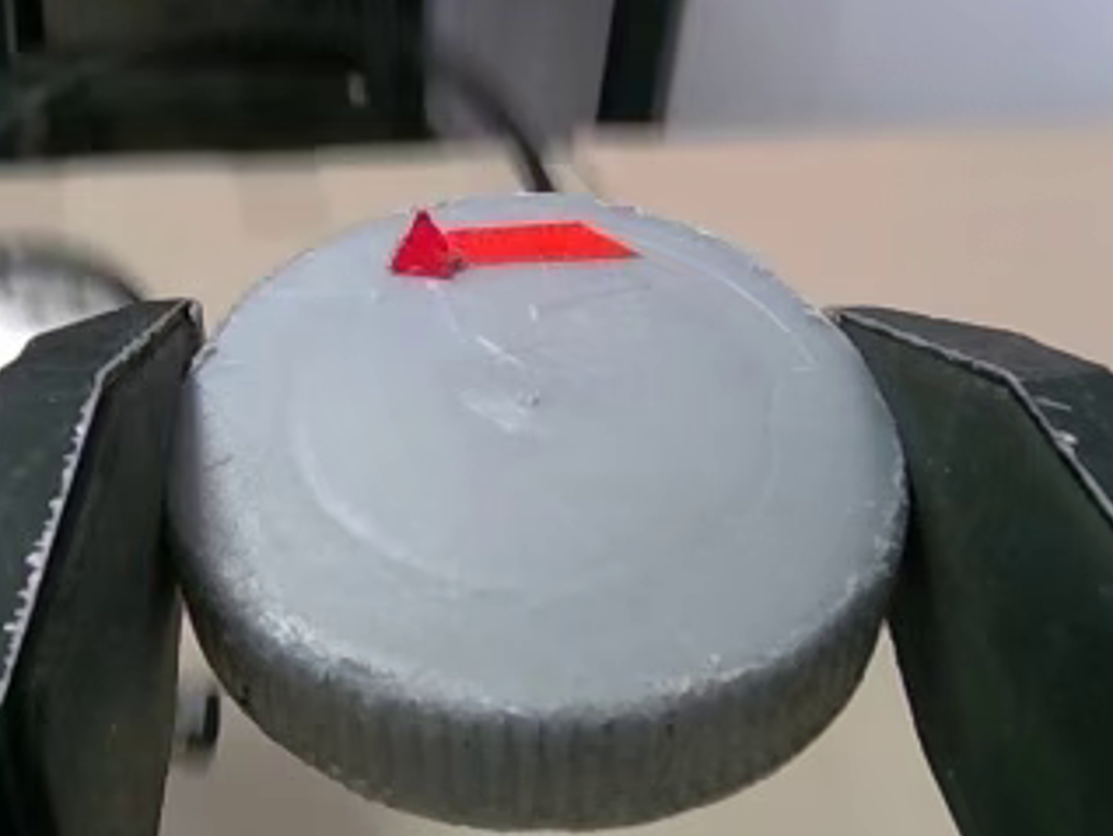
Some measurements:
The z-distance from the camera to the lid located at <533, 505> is 8 cm.
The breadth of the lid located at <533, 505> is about 5 cm.
